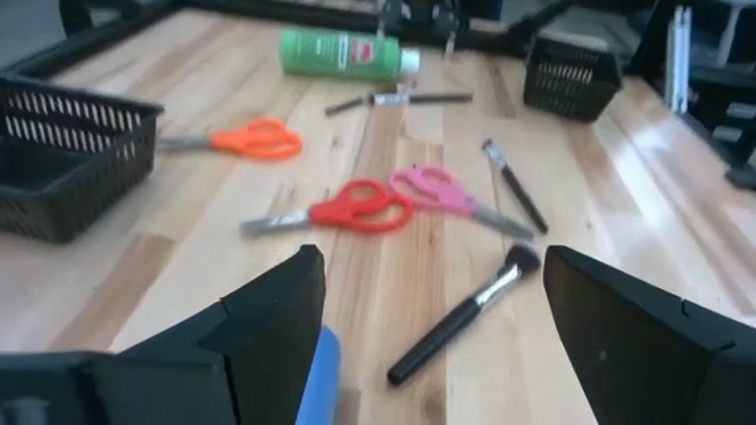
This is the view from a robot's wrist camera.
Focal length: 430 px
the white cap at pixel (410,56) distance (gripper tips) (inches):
17.6
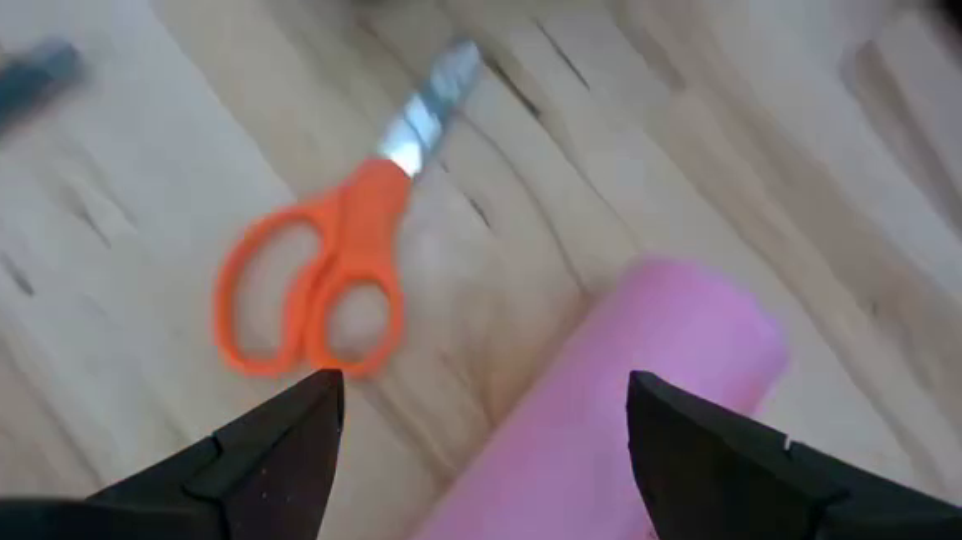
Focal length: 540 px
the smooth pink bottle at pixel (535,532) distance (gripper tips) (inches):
2.0
